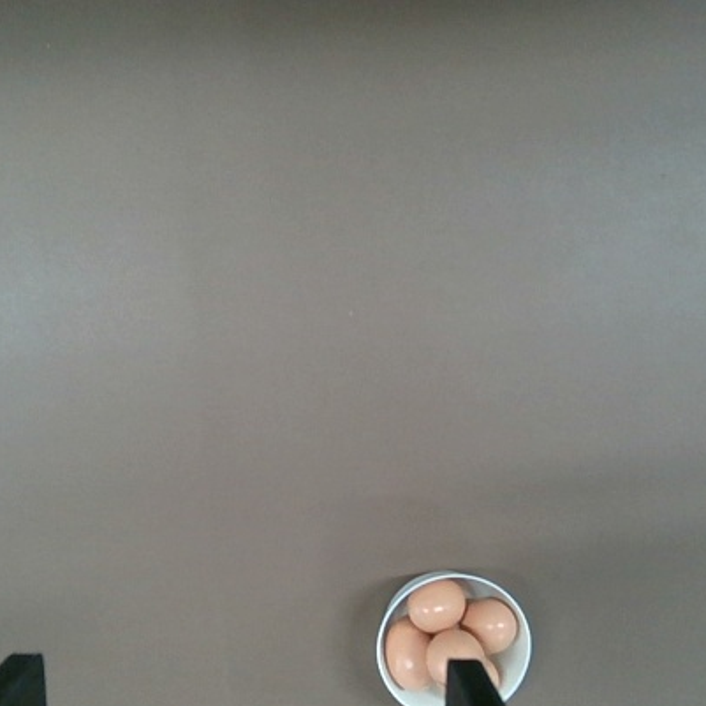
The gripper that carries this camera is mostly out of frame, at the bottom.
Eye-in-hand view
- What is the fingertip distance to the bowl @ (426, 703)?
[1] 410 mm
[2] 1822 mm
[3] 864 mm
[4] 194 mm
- 1
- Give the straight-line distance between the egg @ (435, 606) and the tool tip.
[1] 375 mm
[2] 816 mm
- 1
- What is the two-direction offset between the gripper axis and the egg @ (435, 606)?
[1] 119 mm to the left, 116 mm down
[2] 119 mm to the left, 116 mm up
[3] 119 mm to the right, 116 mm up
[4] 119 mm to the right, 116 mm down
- 4
